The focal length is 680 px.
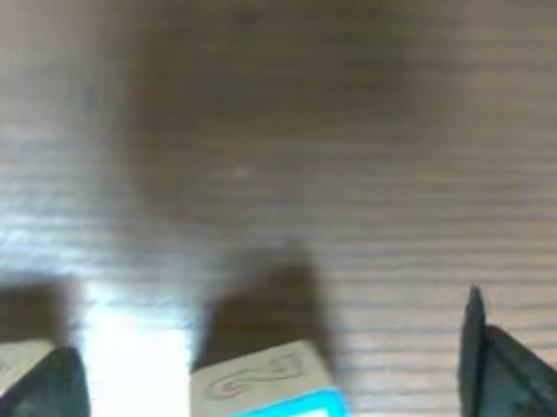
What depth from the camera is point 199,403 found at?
139mm

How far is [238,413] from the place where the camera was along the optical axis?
5.10 inches

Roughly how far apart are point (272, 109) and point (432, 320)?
0.063 meters

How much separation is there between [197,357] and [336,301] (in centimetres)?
3.5

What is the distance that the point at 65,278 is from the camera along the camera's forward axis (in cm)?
15.1

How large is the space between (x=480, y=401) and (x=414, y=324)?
0.236 feet

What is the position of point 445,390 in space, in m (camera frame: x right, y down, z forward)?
(0.040, 0.043, 0.167)

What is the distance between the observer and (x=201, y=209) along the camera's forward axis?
153 millimetres

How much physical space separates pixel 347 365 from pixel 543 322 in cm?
5.0

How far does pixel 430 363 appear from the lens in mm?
165

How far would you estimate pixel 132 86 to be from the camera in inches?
5.83

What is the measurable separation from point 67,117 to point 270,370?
7.0cm

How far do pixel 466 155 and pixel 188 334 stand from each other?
77 mm

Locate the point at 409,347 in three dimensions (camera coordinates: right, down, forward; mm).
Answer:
(31, 33, 164)

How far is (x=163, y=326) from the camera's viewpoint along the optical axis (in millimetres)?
155

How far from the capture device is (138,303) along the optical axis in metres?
0.154

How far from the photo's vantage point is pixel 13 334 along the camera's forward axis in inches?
5.92

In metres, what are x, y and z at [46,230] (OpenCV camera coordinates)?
(-0.051, 0.005, 0.149)
